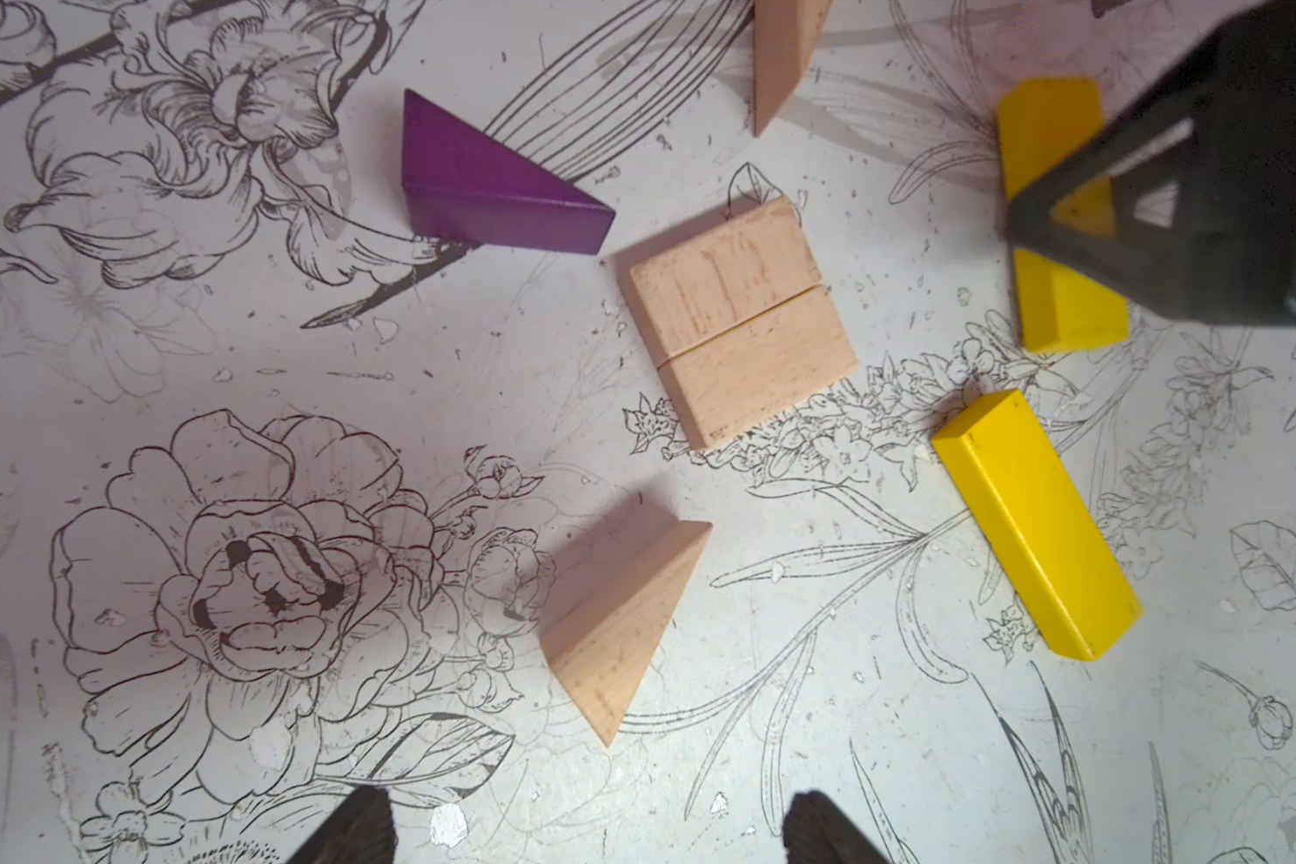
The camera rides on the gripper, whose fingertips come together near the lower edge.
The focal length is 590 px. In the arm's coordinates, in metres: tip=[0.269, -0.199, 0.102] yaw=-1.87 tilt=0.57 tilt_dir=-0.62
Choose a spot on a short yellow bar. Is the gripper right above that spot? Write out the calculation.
Short yellow bar: at (996, 449)
Going straight down, the gripper lands at: (536, 682)
Offset right in the image ≈ 0.156 m
Offset up in the image ≈ 0.072 m
Image right, in the arm's axes = (cos(yaw), sin(yaw)) = (cos(-1.87), sin(-1.87)) = (-0.295, -0.956)
Image up, in the arm's axes = (-sin(yaw), cos(yaw)) = (0.956, -0.295)
Move = offset right × image right + offset up × image up = 0.156 × (-0.295, -0.956) + 0.072 × (0.956, -0.295) = (0.023, -0.170) m
Target = tip + move = (0.269, -0.199) + (0.023, -0.170) = (0.292, -0.369) m
Length of the move = √(0.023² + (-0.170)²) = 0.172 m
Lined up (within 0.02 m)? 0.172 ≥ 0.02, so no
